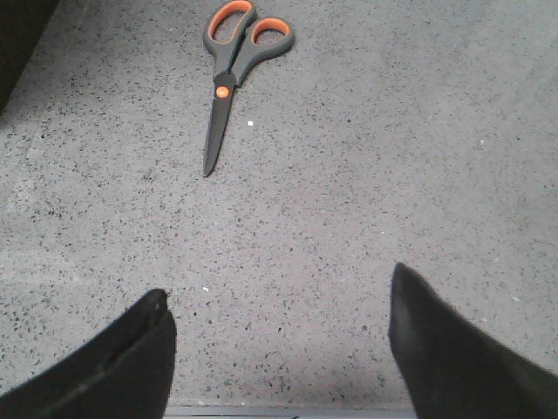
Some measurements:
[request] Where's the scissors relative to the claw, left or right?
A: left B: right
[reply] A
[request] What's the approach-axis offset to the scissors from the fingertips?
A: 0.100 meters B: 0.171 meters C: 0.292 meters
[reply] C
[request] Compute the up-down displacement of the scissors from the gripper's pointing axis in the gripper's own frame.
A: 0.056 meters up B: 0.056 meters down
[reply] A
